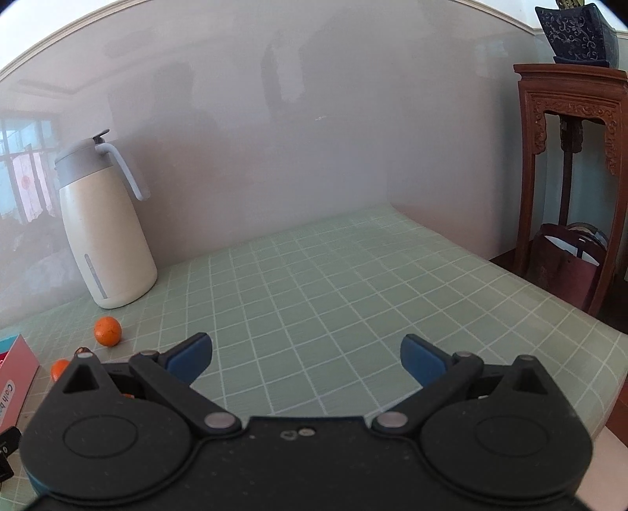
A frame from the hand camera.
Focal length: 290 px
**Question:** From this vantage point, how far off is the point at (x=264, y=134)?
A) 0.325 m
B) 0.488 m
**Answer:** B)

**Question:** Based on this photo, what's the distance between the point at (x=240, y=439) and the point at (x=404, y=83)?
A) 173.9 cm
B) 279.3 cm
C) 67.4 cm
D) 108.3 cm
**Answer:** C)

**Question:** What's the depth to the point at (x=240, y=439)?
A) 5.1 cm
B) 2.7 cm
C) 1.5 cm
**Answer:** A)

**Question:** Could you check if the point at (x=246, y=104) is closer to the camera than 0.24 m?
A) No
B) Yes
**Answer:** A)

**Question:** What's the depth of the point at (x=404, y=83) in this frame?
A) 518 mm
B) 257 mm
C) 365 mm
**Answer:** A)

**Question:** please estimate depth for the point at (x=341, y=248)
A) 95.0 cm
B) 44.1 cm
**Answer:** B)

